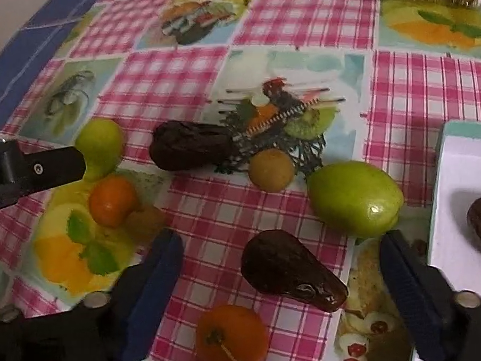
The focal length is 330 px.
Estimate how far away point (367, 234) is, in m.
0.16
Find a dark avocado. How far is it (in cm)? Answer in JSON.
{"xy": [291, 271], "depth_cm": 14.6}
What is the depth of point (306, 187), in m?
0.20
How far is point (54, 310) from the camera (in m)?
0.17
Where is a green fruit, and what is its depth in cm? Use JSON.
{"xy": [356, 199], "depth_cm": 15.5}
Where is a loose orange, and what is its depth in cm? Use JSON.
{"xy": [231, 337], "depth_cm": 12.9}
